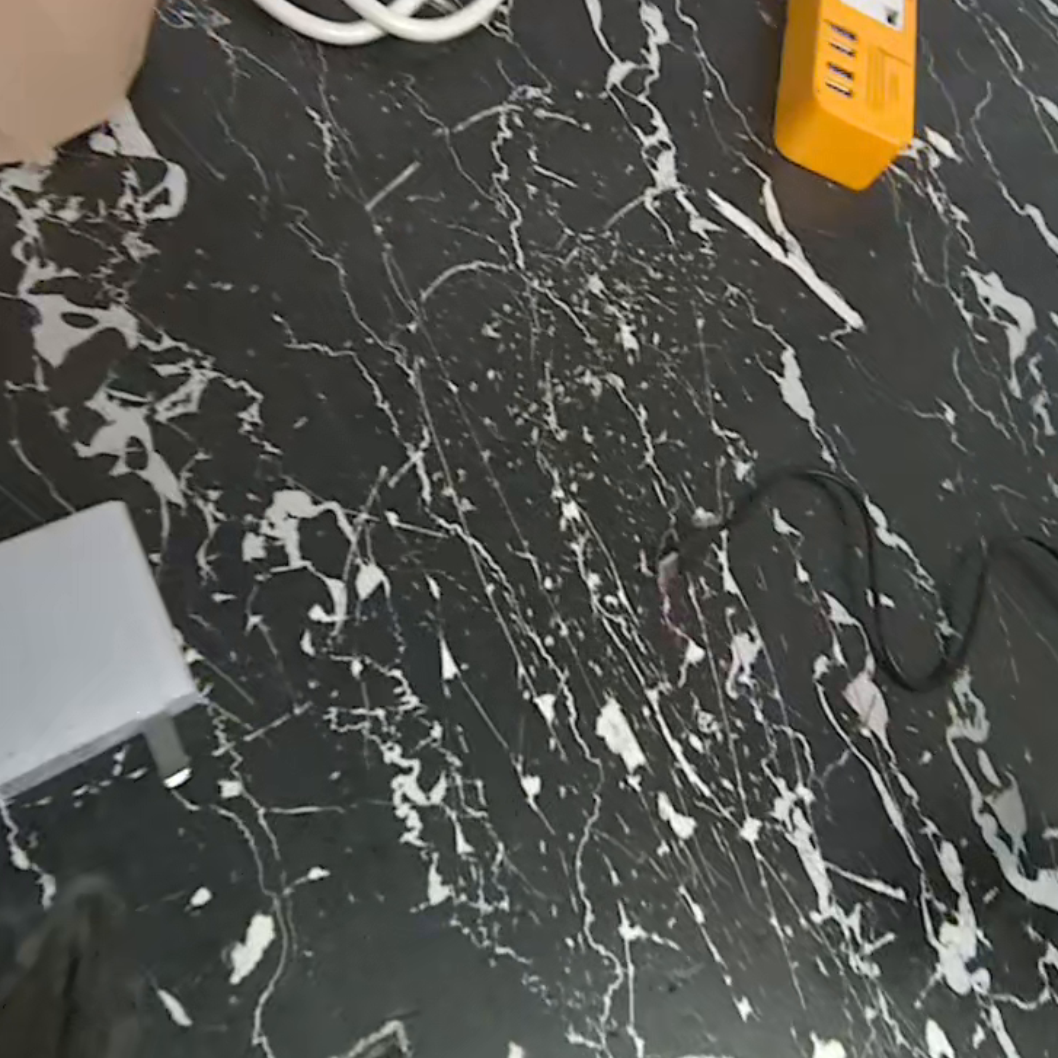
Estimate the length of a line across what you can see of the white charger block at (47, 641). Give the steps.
Real size ≈ 5.3 cm
Endpoints: (9, 539), (90, 757)
Size in the image = √((90 − 9)² + (757 − 539)²) = 233 px
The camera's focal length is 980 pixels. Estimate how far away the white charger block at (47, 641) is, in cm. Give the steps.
Depth = focal length × real size / size in the image = 980 × 5.3 / 233 = 22.3 cm
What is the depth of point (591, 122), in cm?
38.6
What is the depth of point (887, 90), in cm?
41.0
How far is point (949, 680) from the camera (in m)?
0.35
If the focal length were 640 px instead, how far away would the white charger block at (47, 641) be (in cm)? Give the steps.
Depth = focal length × real size / size in the image = 640 × 5.3 / 233 = 14.6 cm
